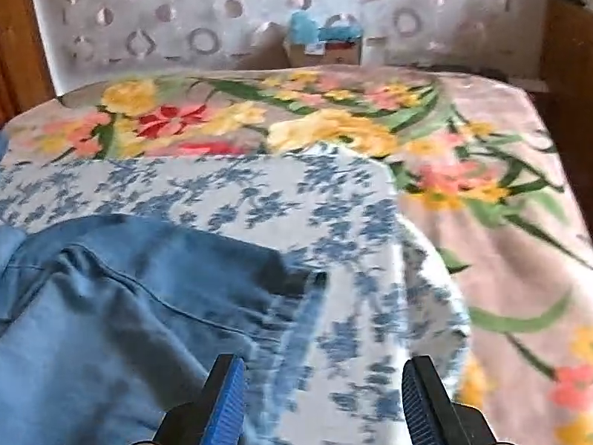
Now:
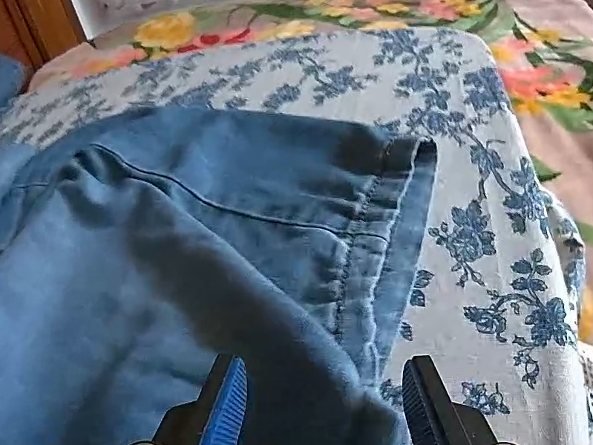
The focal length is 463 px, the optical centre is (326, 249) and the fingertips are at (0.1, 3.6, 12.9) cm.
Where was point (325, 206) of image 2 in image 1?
[246, 316]
